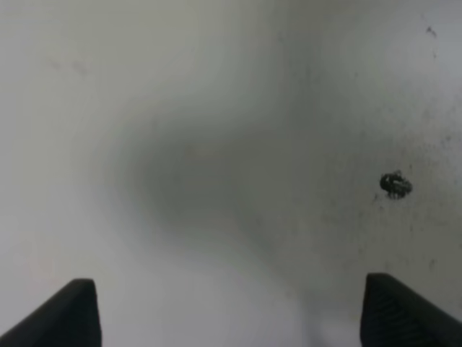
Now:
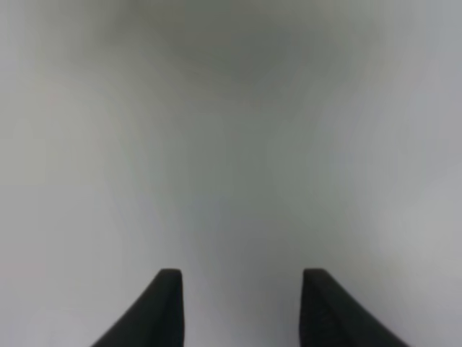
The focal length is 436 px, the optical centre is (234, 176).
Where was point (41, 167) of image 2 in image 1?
out of view
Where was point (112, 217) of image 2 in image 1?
out of view
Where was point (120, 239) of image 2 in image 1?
out of view
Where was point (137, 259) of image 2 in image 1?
out of view
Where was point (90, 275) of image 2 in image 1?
out of view
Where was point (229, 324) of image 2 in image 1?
out of view
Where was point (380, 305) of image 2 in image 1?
out of view
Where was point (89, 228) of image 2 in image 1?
out of view
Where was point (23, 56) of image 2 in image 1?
out of view
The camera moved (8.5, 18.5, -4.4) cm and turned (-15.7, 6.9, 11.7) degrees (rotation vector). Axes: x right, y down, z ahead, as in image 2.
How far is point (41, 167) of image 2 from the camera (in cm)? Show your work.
Match in image 1: out of view, so can't triangulate
Depth by eye ≈ 28.3 cm
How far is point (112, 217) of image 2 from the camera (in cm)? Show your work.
Match in image 1: out of view, so can't triangulate
Depth by eye ≈ 28.1 cm
